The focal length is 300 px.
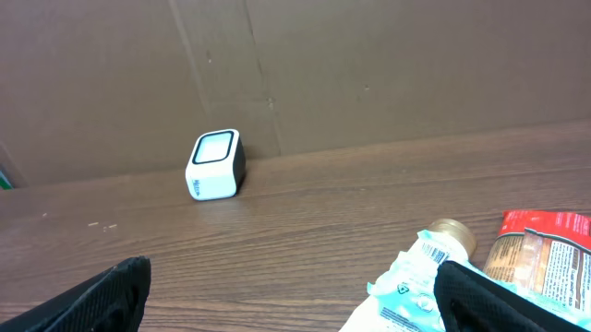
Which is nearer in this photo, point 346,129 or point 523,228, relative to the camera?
point 523,228

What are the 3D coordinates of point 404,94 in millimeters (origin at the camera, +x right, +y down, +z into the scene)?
(206, -130, 554)

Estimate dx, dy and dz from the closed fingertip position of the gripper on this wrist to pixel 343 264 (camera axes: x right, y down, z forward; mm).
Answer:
(58, 78, 244)

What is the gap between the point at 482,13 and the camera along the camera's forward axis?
1.557 feet

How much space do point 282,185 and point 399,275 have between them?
31.8 centimetres

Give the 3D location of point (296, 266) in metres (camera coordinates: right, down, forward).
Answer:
(0.005, 0.120, 0.352)

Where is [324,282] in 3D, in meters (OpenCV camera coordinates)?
(0.034, 0.127, 0.321)

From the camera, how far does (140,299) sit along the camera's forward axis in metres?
0.091

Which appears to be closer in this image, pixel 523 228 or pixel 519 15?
pixel 523 228

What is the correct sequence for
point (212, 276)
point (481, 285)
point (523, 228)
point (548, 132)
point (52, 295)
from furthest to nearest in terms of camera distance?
point (548, 132), point (52, 295), point (212, 276), point (523, 228), point (481, 285)

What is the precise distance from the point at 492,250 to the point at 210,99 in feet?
1.806

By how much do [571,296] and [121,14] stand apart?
759 mm

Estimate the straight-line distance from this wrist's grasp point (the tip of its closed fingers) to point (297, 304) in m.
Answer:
0.234

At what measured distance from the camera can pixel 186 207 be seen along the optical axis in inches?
20.90

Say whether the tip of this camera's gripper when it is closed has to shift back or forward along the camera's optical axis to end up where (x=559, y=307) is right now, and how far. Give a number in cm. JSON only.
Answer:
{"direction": "forward", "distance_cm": 11.3}

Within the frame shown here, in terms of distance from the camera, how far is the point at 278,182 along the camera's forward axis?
0.547 meters

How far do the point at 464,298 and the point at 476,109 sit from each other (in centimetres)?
56.3

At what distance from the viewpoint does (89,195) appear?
68.0 cm

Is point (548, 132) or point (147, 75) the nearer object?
point (548, 132)

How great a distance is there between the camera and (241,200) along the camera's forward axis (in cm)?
51.5

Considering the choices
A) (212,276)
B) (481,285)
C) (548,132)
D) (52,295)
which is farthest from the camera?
(548,132)

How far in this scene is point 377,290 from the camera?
23.6 cm

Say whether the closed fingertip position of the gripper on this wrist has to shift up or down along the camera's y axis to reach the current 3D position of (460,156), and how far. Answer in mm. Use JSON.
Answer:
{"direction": "up", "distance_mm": 48}

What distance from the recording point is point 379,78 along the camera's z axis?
0.550 m

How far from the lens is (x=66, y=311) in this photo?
62 mm

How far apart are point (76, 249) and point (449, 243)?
21.27 inches

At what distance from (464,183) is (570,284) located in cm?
21.9
